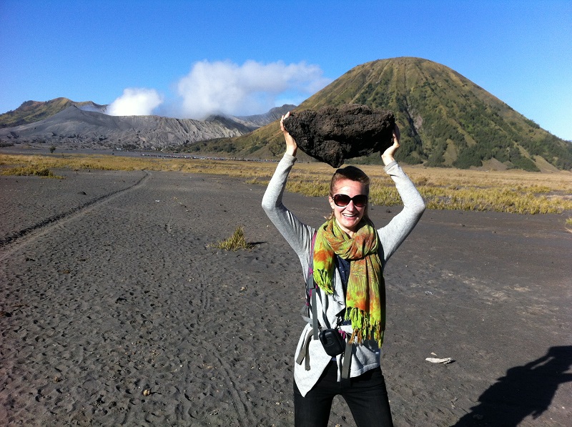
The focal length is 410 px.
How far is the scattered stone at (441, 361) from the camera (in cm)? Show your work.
Edges: (425, 360), (454, 361)
Real size ≈ 31.8 cm
Size in the image = √((454 - 425)² + (361 - 360)²) = 29 px
Depth = focal length × real size / size in the image = 410 × 31.8 / 29 = 449.6 cm
